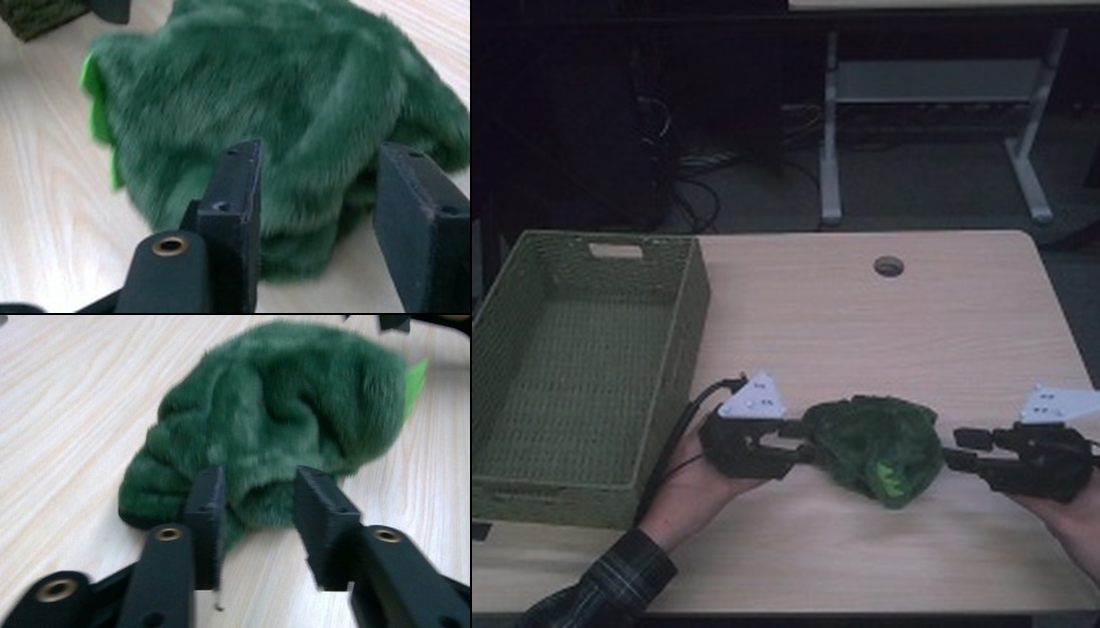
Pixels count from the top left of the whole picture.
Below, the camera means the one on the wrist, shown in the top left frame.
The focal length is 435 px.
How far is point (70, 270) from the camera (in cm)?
20.9
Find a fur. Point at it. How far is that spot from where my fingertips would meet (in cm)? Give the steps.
Where the fingertips would meet: pixel (310, 168), depth: about 11.2 cm
Fur: pixel (283, 92), depth: about 17.0 cm
Ahead = object depth - fingertip depth = 17.0 - 11.2 = 5.8 cm
Right of the fingertips: about -0.6 cm
Down from the fingertips: about -2.6 cm
Distance = sqrt(ahead^2 + right^2 + down^2) = sqrt(5.8^2 + (-0.6)^2 + (-2.6)^2) = 6.4 cm
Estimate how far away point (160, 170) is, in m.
0.18
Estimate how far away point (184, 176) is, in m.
0.18
